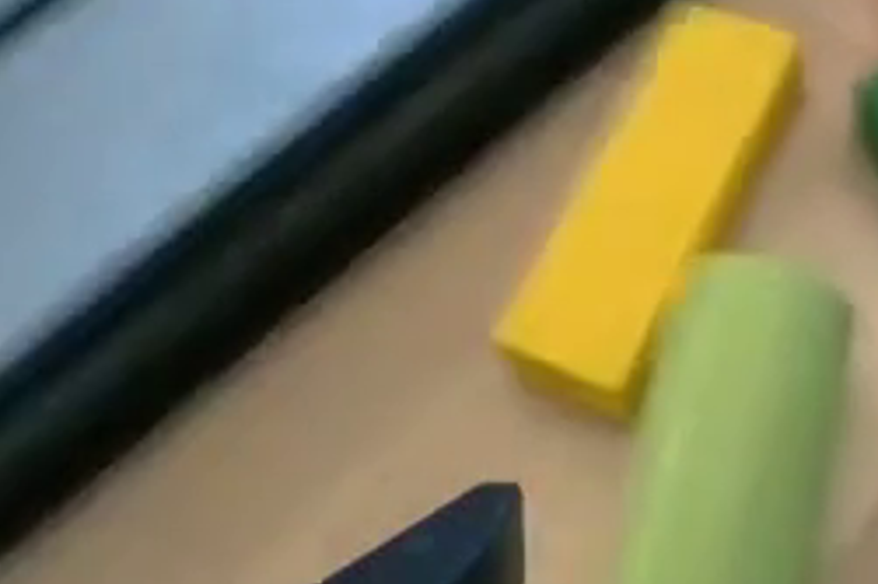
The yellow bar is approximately 1.1 inches in width.
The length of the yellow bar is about 3.1 inches.
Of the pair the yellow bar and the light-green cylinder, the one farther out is the yellow bar.
